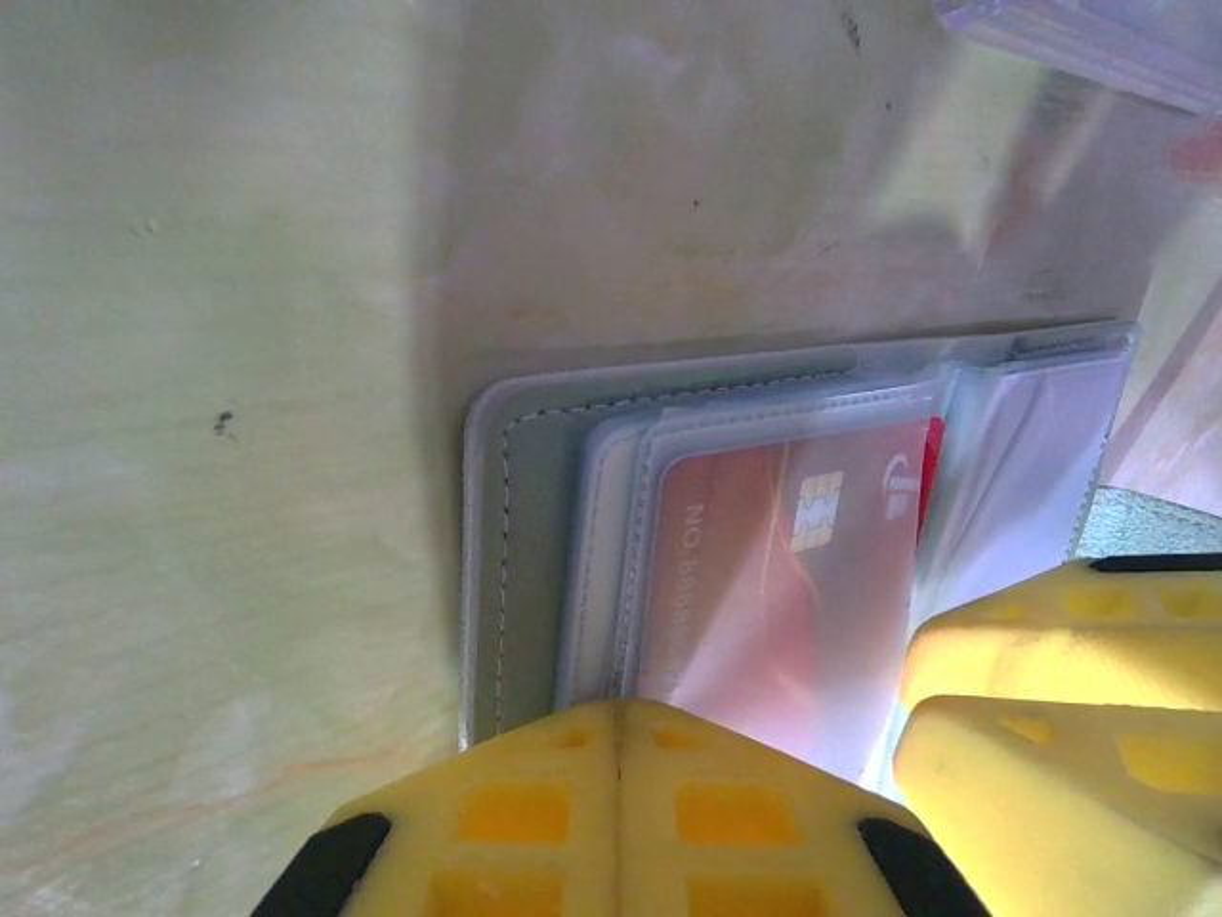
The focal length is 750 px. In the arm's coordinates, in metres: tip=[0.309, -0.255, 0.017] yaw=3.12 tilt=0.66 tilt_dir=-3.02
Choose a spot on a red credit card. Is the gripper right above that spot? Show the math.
Red credit card: at (774, 631)
Going straight down, the gripper lands at: (619, 692)
Error right in the image ~ 0.025 m
Error up in the image ~ 0.001 m
Image right, in the arm's axes = (cos(yaw), sin(yaw)) = (cos(3.12), sin(3.12)) = (-1.000, 0.022)
Image up, in the arm's axes = (-sin(yaw), cos(yaw)) = (-0.022, -1.000)
Move = error right * image right + error up * image up = 0.025 * (-1.000, 0.022) + 0.001 * (-0.022, -1.000) = (-0.025, 0.000) m
Target = tip + move = (0.309, -0.255) + (-0.025, 0.000) = (0.284, -0.255) m
Distance to move = sqrt((-0.025)**2 + 0.000**2) = 0.025 m
Lined up (within 0.02 m)? 0.025 >= 0.02, so no
